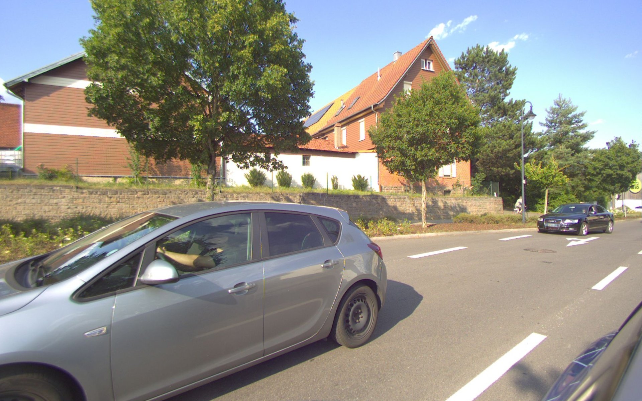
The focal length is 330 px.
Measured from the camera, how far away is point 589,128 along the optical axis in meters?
31.5

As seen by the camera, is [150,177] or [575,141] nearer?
[150,177]

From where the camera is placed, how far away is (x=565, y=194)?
32.4 meters

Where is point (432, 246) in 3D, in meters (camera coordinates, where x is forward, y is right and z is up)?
(10.38, 3.61, -1.51)

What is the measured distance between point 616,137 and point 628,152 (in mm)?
2591

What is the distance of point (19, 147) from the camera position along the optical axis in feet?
57.4

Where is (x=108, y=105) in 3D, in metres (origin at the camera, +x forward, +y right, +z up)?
(8.76, -5.51, 2.32)

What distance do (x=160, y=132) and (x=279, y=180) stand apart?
1292 cm

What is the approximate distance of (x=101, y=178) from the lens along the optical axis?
18.8 metres

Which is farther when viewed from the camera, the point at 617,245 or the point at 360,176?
the point at 360,176

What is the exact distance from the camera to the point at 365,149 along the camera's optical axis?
27.2m

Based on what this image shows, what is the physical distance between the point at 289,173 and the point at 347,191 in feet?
13.5

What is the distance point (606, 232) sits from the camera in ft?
52.9

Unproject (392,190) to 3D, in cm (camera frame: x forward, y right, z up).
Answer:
(2631, 600, 45)

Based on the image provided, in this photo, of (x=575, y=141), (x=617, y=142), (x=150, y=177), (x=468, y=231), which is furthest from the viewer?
(x=575, y=141)

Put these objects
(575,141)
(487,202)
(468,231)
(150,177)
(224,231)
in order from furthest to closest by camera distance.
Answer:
1. (575,141)
2. (487,202)
3. (150,177)
4. (468,231)
5. (224,231)

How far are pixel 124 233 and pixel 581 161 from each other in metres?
40.6

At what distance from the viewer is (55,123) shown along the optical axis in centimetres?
1799

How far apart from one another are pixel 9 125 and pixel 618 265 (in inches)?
1666

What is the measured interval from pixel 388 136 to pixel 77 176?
16942 mm

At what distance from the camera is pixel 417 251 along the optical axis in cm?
960

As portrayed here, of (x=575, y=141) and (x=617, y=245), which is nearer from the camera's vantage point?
(x=617, y=245)

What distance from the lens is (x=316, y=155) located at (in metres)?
24.4
